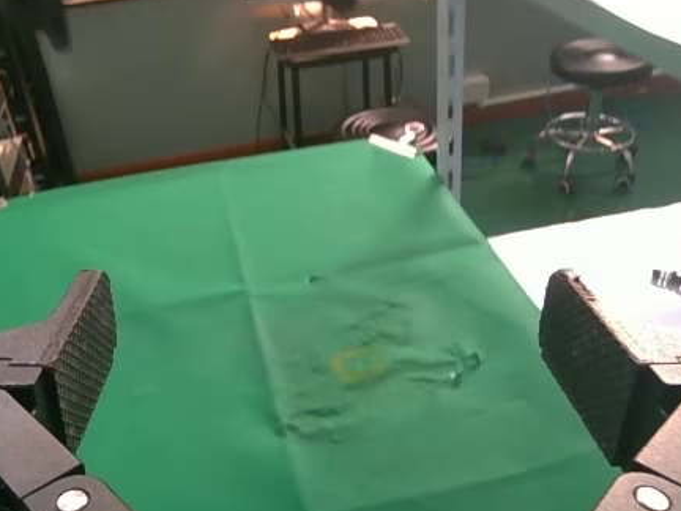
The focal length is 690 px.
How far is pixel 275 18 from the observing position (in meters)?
2.367

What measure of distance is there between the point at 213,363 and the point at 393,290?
0.185 meters

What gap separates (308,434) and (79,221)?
436 millimetres

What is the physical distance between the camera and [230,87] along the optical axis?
2466mm

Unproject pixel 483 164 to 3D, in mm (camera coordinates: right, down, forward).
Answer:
(536, -345, 2656)

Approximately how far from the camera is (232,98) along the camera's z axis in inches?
97.89

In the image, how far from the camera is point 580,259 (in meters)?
0.865

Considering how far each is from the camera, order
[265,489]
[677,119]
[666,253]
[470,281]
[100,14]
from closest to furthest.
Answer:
1. [265,489]
2. [470,281]
3. [666,253]
4. [100,14]
5. [677,119]

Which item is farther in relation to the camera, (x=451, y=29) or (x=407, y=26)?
(x=407, y=26)

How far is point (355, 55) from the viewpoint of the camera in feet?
7.293

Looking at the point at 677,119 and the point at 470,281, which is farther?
the point at 677,119

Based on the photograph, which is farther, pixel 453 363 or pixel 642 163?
pixel 642 163

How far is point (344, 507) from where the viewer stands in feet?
1.538

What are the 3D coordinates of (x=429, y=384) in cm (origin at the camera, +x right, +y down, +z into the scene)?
(7.1, 10.4, 56.2)

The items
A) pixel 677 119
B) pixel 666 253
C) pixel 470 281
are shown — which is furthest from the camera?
pixel 677 119

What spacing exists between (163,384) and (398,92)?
7.028ft

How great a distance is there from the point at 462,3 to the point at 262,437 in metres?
0.493

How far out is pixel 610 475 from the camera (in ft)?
1.585

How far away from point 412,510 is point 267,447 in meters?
0.117

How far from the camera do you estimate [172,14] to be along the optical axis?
7.465 ft

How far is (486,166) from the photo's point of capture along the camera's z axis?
8.663 ft

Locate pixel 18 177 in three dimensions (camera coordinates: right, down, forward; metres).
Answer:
(-0.943, -0.228, 1.941)

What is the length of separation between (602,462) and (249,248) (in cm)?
40.1
